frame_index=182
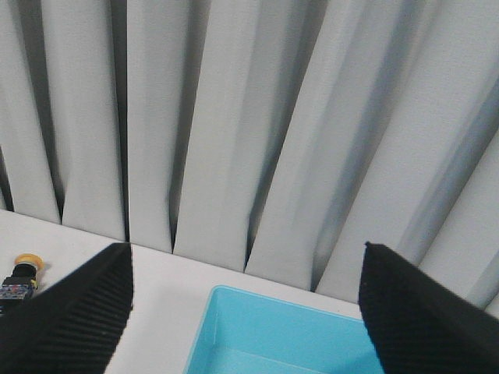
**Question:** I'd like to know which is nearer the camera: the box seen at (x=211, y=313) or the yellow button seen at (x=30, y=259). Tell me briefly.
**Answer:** The box, it seems.

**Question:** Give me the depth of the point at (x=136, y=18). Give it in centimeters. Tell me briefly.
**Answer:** Somewhere near 43.7 cm.

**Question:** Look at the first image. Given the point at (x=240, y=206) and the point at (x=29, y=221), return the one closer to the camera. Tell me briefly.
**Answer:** Going with the point at (x=240, y=206).

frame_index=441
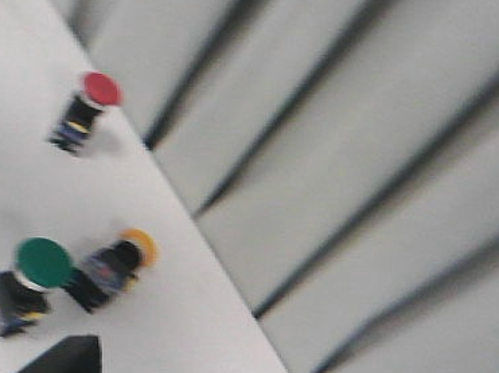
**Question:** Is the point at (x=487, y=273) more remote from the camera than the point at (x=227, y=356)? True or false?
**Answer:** False

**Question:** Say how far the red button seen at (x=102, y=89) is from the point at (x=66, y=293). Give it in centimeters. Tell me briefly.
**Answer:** approx 19.1 cm

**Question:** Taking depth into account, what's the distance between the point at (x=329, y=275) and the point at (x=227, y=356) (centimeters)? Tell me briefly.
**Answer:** Around 12.3 cm, point to point.

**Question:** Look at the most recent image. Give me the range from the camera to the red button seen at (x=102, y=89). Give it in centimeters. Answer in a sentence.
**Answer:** The depth is 62.4 cm.

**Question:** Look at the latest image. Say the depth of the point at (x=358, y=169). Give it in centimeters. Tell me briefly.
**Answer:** About 56.6 cm from the camera.

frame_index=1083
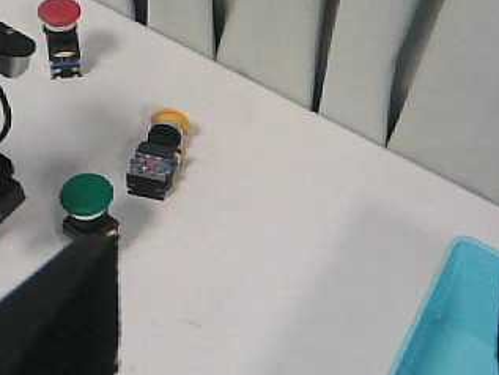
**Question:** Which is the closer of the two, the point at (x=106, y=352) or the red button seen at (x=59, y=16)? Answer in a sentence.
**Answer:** That's the point at (x=106, y=352).

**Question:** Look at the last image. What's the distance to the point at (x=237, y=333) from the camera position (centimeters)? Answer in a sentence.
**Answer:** It's roughly 62.5 cm from the lens.

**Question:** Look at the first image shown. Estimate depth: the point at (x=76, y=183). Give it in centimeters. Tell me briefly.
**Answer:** Around 61.2 cm.

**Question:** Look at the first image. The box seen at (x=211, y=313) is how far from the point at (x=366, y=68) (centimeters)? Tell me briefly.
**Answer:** Looks like 34.2 cm.

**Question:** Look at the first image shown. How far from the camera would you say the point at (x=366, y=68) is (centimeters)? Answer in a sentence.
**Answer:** I'd say 44.4 cm.

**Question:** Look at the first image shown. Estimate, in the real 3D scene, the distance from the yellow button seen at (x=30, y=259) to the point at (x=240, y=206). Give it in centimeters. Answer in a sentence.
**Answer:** That's roughly 31.0 cm.

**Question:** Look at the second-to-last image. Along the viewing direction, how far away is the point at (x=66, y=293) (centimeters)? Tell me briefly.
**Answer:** Close to 54.9 cm.

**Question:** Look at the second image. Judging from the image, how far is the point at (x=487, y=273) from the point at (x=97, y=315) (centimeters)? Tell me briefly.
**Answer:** Approximately 32.1 cm.

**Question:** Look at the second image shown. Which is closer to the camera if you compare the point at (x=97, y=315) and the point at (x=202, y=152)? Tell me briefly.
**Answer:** The point at (x=97, y=315).

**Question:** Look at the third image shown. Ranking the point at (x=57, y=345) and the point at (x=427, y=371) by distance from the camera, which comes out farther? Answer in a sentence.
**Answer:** I'd go with the point at (x=427, y=371).

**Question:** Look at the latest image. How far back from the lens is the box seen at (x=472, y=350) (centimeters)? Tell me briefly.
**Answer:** Roughly 61.9 cm.

